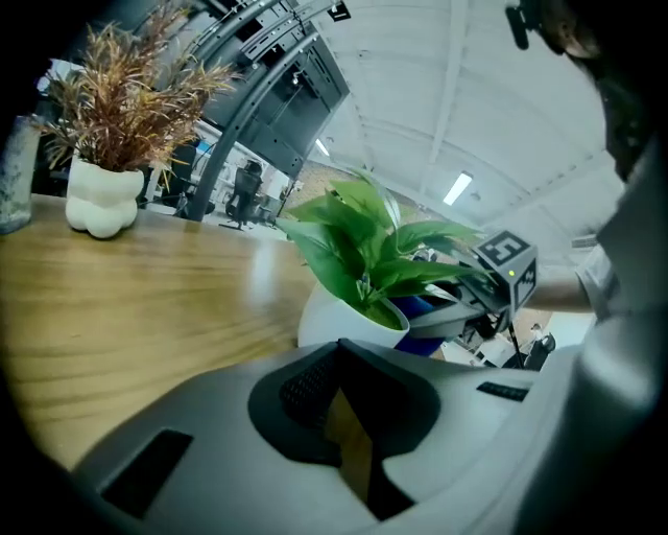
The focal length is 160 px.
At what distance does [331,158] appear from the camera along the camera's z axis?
3659mm

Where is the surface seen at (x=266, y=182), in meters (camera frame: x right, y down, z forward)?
(-1.493, -1.856, 3.071)

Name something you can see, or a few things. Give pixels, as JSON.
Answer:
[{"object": "white flower pot", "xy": [341, 321]}]

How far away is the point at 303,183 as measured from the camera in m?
3.999

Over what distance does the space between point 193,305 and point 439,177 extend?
3.706 m

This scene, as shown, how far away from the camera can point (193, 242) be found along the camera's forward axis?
21.1 centimetres

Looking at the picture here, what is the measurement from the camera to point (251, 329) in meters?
0.144

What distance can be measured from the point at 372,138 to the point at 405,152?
69.7 cm

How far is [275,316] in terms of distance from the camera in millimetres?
185

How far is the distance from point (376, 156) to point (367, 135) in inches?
23.18

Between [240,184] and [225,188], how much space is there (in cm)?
89.0

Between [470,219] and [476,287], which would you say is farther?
[470,219]

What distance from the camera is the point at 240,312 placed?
156 mm

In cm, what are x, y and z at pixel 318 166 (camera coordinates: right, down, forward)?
(-43.5, -273.3, 387.7)

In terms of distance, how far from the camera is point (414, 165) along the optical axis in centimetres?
264.6

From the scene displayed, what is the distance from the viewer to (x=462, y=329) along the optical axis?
140 mm

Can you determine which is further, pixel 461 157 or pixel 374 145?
pixel 374 145

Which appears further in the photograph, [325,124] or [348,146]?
[348,146]
